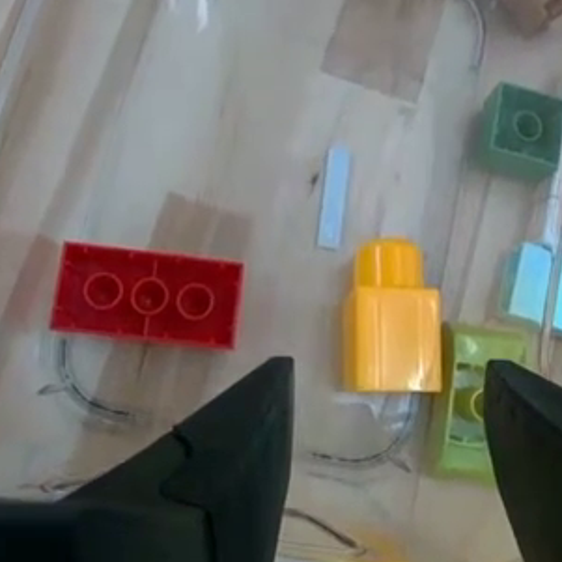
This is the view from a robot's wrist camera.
How much is the width of the red brick?
Answer: 3.3 cm.
I need the length of the red brick.
Answer: 6.4 cm.
